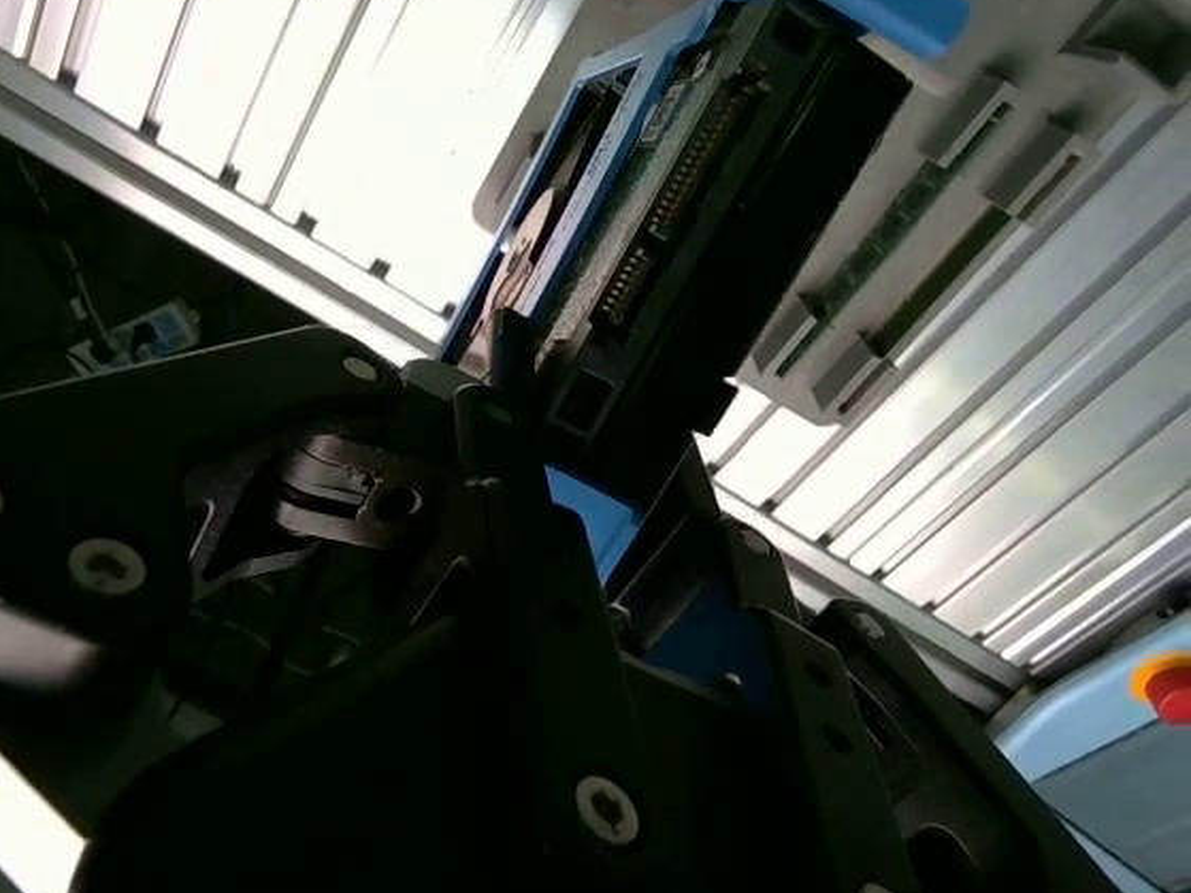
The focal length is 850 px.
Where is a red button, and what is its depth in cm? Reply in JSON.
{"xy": [1170, 687], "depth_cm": 43.2}
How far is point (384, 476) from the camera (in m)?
0.110
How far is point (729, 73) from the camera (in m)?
0.119
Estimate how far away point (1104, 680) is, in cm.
45.3
